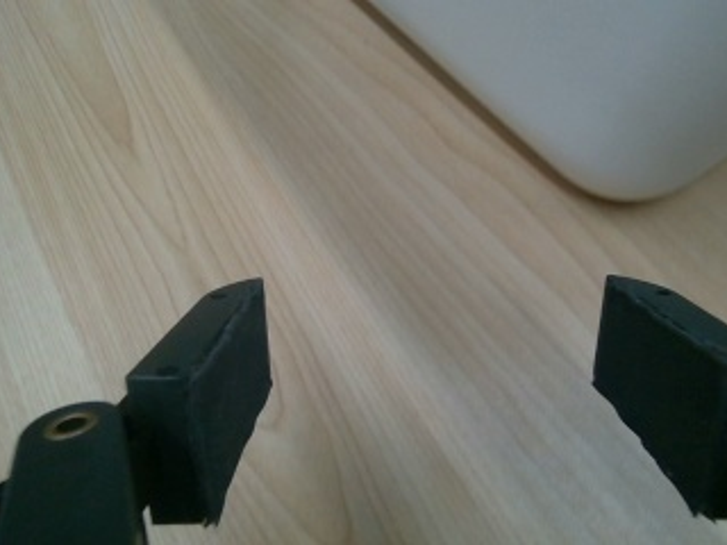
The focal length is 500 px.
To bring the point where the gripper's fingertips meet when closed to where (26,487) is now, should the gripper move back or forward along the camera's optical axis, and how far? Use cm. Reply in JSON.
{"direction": "back", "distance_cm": 5.8}

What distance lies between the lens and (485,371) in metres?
0.150

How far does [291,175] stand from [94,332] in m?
0.083

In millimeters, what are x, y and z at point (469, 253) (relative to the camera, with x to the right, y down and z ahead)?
(37, -7, 172)

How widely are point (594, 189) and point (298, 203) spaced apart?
107 mm

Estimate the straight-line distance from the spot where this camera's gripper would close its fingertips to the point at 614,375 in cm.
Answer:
4.1

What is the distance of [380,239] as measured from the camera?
172mm

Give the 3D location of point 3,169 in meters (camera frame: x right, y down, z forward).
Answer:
(-0.125, -0.036, 0.177)

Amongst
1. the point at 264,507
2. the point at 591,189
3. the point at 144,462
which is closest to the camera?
the point at 144,462

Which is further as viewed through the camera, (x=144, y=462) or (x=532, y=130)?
(x=532, y=130)

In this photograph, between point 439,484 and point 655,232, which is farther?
point 655,232

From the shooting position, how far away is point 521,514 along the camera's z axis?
0.430ft

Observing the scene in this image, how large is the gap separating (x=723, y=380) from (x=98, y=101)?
0.217 metres

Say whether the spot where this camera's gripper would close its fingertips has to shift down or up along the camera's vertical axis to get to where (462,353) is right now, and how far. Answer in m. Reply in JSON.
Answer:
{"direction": "down", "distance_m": 0.019}

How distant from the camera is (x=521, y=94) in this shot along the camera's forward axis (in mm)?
174

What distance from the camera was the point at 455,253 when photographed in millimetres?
171

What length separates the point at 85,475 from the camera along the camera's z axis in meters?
0.055

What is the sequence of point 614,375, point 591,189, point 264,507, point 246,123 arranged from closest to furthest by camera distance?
1. point 614,375
2. point 264,507
3. point 591,189
4. point 246,123

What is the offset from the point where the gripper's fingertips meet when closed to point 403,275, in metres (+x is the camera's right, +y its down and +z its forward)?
(-0.001, -0.005, 0.054)

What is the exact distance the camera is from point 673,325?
0.241 ft

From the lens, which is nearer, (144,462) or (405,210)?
(144,462)

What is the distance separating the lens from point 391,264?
16.7cm

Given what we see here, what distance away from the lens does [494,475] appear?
0.136 m

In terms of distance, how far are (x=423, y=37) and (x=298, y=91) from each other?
2.24 inches

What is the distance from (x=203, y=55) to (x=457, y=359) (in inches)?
6.55

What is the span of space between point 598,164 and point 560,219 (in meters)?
0.025

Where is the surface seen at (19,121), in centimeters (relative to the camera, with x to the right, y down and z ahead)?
(-12.7, -5.6, 18.9)
